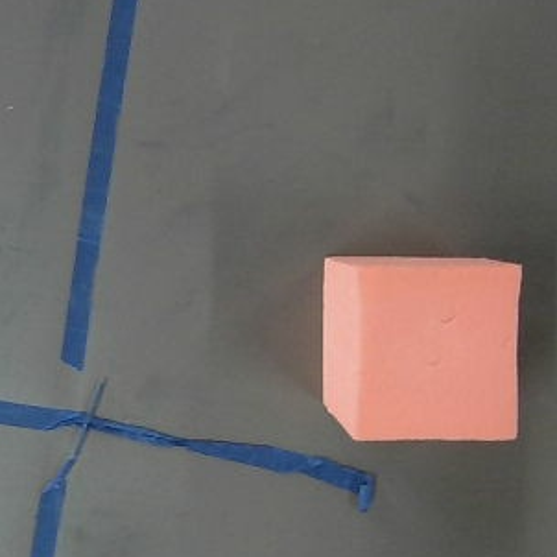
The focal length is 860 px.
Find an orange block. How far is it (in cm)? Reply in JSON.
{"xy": [419, 329], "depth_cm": 29.8}
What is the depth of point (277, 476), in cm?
36.4
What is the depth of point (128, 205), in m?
0.353
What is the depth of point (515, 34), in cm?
34.7
